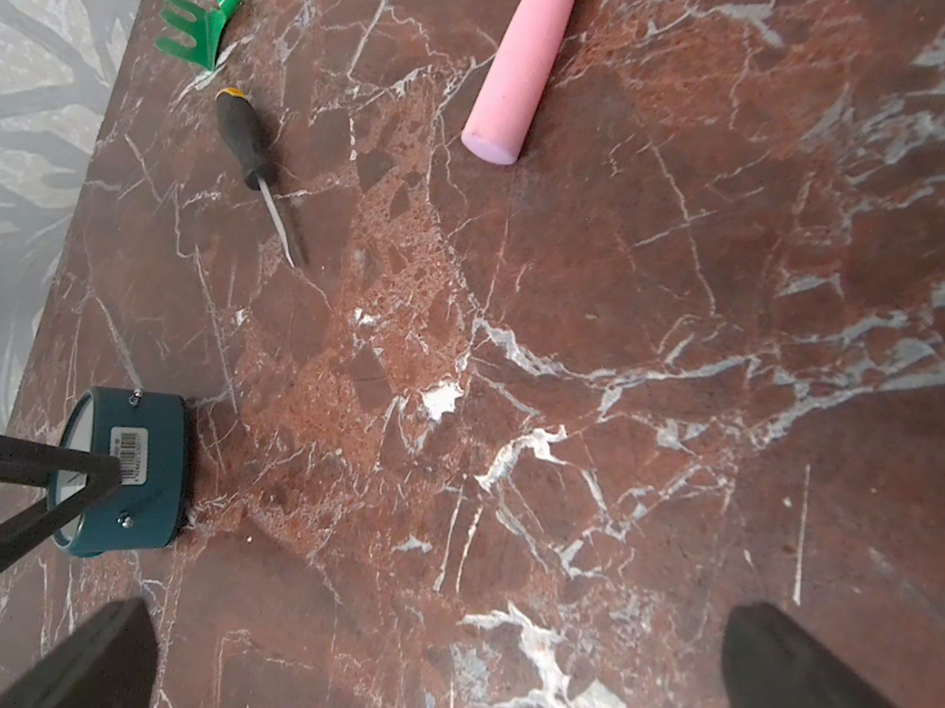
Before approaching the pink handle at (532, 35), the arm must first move 3.9 cm right and 6.1 cm up.
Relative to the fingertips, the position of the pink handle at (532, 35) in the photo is higher.
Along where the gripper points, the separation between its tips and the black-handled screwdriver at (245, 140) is 32.6 cm.
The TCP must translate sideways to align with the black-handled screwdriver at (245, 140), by 12.5 cm left.
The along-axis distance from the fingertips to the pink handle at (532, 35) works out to 20.3 cm.
